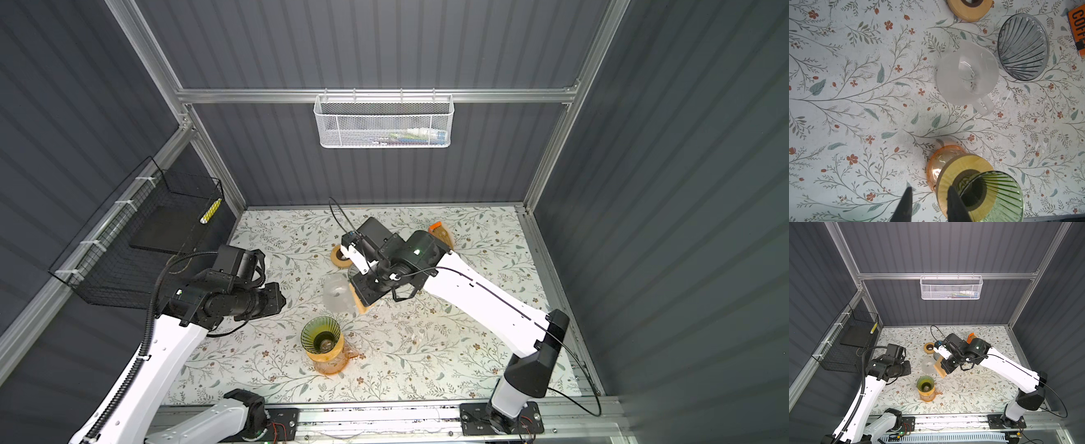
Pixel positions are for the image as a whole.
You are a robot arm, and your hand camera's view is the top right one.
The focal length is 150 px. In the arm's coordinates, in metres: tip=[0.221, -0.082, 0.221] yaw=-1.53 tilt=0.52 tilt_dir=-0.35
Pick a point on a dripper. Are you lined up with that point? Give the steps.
Dripper: pixel (992, 203)
Where the gripper would land: (905, 139)
Error right in the picture ≈ 0.123 m
Error up in the picture ≈ -0.079 m
Picture right, in the arm's axes = (cos(yaw), sin(yaw)) = (cos(-1.53), sin(-1.53)) = (0.041, -0.999)
Picture up, in the arm's axes = (-sin(yaw), cos(yaw)) = (0.999, 0.041)
Move = error right × picture right + error up × picture up = 0.123 × (0.041, -0.999) + (-0.079) × (0.999, 0.041) = (-0.074, -0.126) m
New position = tip + move = (0.221, -0.082) + (-0.074, -0.126) = (0.147, -0.208) m
Length of the move = √((-0.074)² + (-0.126)²) = 0.146 m
Lined up (within 0.02 m)? 0.146 ≥ 0.02, so no
